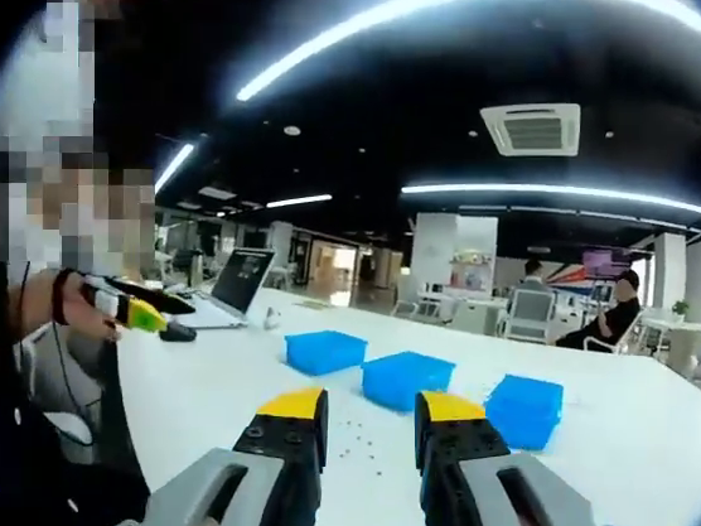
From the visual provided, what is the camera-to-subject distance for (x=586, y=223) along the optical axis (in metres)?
3.419

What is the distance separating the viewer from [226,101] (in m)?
2.443

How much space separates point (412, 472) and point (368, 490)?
2.35 inches

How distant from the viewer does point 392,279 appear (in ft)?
14.253

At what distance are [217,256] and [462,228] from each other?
4.548m

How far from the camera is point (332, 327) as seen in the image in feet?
3.091

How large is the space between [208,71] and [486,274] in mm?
4524

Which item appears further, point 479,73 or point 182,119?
point 182,119

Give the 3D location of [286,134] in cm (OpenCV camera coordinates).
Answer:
(-87.1, -170.8, 318.6)

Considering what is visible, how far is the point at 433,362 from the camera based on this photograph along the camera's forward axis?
50.3 centimetres

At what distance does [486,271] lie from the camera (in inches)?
146.65

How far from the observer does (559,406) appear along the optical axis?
0.842ft

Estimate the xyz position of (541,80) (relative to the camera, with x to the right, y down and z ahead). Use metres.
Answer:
(1.449, -1.455, 1.292)

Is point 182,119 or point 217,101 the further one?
point 182,119

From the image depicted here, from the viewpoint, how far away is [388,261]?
4.430 meters

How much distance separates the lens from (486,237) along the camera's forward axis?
3.863 meters

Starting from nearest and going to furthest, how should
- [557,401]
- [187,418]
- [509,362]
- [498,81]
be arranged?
[187,418] → [557,401] → [509,362] → [498,81]

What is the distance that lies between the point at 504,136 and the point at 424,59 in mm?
1120

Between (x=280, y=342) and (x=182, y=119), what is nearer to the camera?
(x=280, y=342)

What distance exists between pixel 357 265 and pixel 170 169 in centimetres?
420.2

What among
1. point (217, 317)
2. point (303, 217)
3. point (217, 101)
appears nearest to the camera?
point (217, 317)

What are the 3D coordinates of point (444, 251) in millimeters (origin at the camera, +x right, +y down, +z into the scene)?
(1535, -190, 4170)

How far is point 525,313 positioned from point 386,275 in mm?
2485
